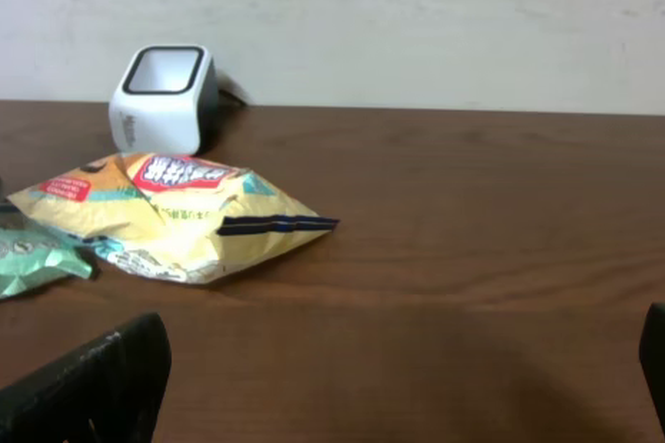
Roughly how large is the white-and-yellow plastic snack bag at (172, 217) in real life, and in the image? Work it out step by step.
Real span ~ 22.8 cm
Edges: (12, 194), (315, 238)
Span in the image = sqrt((315 - 12)**2 + (238 - 194)**2) = 306 px
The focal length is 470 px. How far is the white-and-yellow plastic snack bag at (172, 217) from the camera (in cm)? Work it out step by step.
Depth = focal length * real span / span in the image = 470 * 22.8 / 306 = 35.0 cm
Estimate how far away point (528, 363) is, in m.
0.284
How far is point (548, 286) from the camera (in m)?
0.341
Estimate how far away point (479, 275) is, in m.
0.350
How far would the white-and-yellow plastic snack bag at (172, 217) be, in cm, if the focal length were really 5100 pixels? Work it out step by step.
Depth = focal length * real span / span in the image = 5100 * 22.8 / 306 = 380.0 cm
